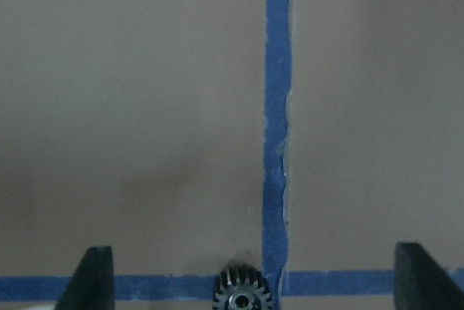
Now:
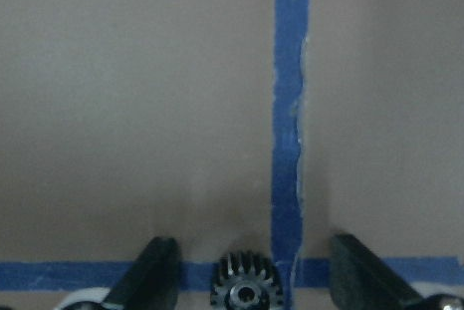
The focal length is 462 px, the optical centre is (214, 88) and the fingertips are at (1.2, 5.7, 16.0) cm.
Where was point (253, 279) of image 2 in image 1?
[247, 289]
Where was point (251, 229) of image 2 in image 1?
[246, 248]
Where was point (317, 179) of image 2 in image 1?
[299, 206]
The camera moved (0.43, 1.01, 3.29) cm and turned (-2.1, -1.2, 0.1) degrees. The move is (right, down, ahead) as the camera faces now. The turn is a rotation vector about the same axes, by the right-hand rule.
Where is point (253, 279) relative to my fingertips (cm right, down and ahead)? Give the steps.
In image 1: (247, 289)
Lens distortion: small
Corrected for the turn = (247, 289) rotated by (2.1, 1.2, -0.1) degrees = (257, 269)
Parallax in y = 269 - 279 = -10 px
Pixels from centre = 269 - 88 = 181 px
Depth = (focal length * move down - pixels from centre * move ahead) / parallax = (462 * 1.01 - 181 * 3.29) / (-10) = (466.62 - 595.49) / (-10) = -128.87 / (-10) = 12.9 cm
Right of the camera = (x - centre x) * depth / focal length = (253 - 214) * 12.9 / 462 = 1.1 cm
Down from the camera = (y - centre y) * depth / focal length = (279 - 88) * 12.9 / 462 = 5.3 cm
From the fingertips = (right, down, depth) - fingertips = (1.1, 5.3, 12.9) - (1.2, 5.7, 16.0) = (-0.1, -0.4, -3.1) cm
Between the fingers? maybe
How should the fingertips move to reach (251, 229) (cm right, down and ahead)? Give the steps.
In image 1: (246, 248)
Lens distortion: small
Corrected for the turn = (246, 248) rotated by (2.1, 1.2, -0.1) degrees = (256, 229)
Parallax in x = 256 - 251 = 5 px, too small to triangulate
Estimated depth ≈ 14.5 cm
Right of the camera = (x - centre x) * depth / focal length = (251 - 214) * 14.5 / 462 = 1.2 cm
Down from the camera = (y - centre y) * depth / focal length = (229 - 88) * 14.5 / 462 = 4.4 cm
From the fingertips = (right, down, depth) - fingertips = (1.2, 4.4, 14.5) - (1.2, 5.7, 16.0) = (0.0, -1.3, -1.5) cm
Between the fingers? maybe
